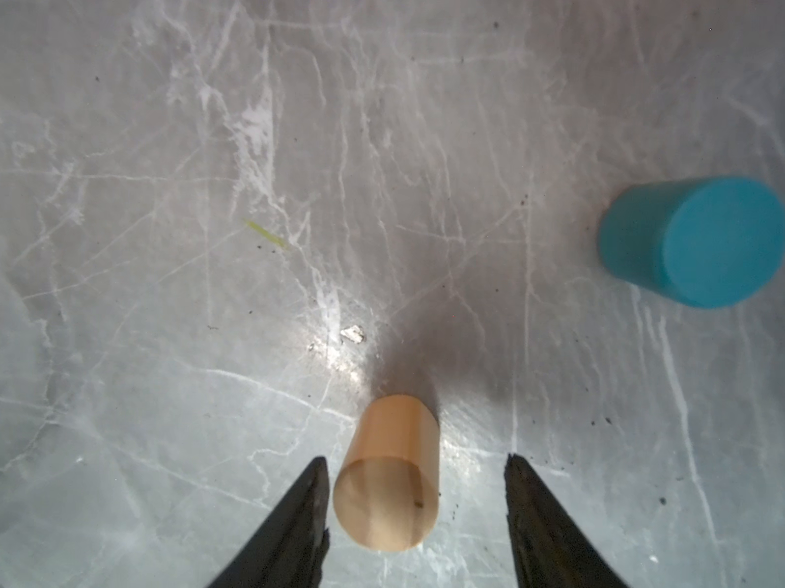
> Tell me the distance from the camera to the blue cylinder at pixel (692, 238). I need it in cm.
7.4 centimetres or so.
> How much is the width of the tan cylinder at pixel (387, 479)? I need it in cm.
I'd estimate 2.8 centimetres.
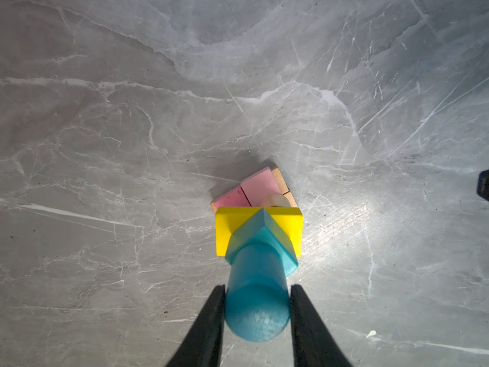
> Tell me the distance from the camera to the cylinder at pixel (258, 300). I need it in cm.
8.1 centimetres or so.
> How much is the width of the cylinder at pixel (258, 300)? I need it in cm.
I'd estimate 2.6 centimetres.
